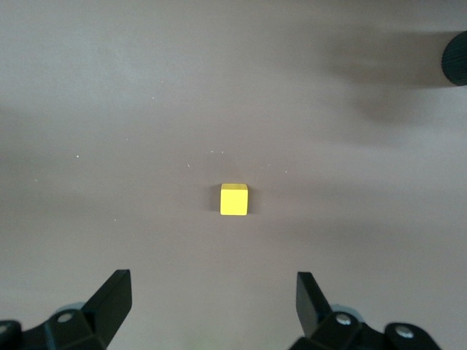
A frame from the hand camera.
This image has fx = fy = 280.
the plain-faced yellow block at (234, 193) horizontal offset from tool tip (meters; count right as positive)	0.013
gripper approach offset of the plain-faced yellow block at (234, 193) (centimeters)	35.5
